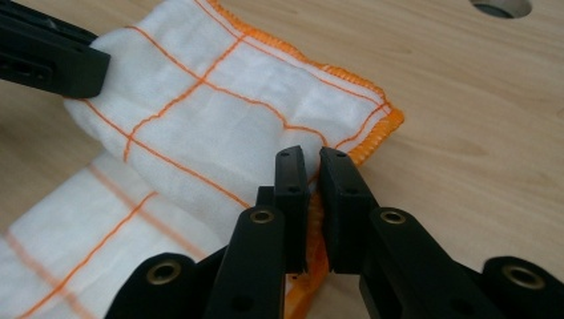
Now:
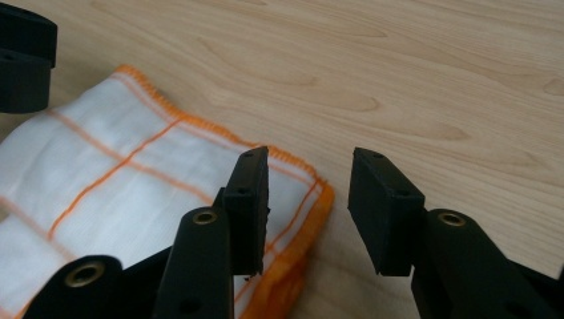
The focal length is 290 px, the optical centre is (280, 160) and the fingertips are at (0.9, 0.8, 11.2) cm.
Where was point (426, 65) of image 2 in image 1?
[447, 83]
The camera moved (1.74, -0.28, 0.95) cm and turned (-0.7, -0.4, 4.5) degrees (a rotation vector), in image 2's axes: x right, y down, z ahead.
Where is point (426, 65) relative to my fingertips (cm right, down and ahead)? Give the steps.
Match in image 1: (447, 83)
Lens distortion: small
With the camera's turn undone = (447, 83) rotated by (0.7, 0.4, -4.5) degrees = (444, 66)
Disparity in x = 444 - 426 = 18 px
Pixels from centre = 444 - 280 = 164 px
Depth = (focal length * move right - pixels from centre * move ahead) / disparity = (290 * 1.74 - 164 * 0.95) / 18 = (504.6 - 155.8) / 18 = 348.8 / 18 = 19.4 cm
Right of the camera = (x - centre x) * depth / focal length = (426 - 280) * 19.4 / 290 = 9.8 cm
Down from the camera = (y - centre y) * depth / focal length = (65 - 160) * 19.4 / 290 = -6.4 cm
Offset = (right, down, depth) - fingertips = (9.8, -6.4, 19.4) - (0.9, 0.8, 11.2) = (8.9, -7.2, 8.2) cm
Between the fingers? no
